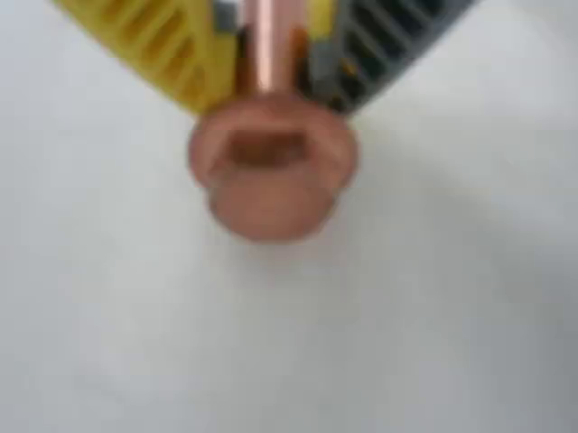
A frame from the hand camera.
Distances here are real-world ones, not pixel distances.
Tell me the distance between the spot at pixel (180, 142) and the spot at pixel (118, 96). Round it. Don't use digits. two centimetres
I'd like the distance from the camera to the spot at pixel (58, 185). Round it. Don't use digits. thirteen centimetres
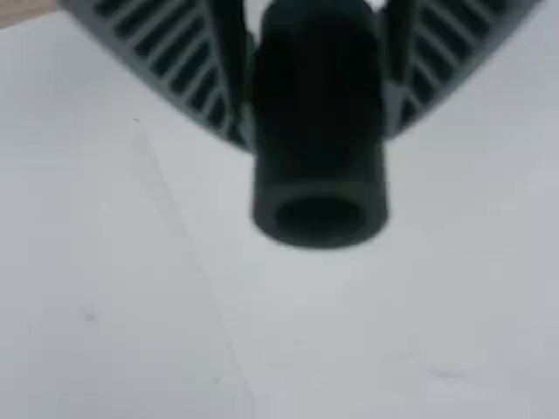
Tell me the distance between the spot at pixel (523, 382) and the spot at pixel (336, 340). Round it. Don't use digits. twelve centimetres
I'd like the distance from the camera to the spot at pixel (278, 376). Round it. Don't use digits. twenty-nine centimetres
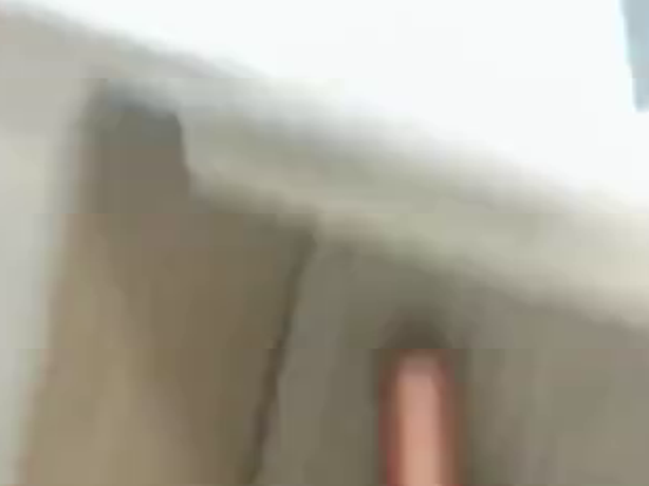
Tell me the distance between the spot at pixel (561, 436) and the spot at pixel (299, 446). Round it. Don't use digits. five centimetres
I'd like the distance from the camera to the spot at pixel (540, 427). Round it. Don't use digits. nineteen centimetres
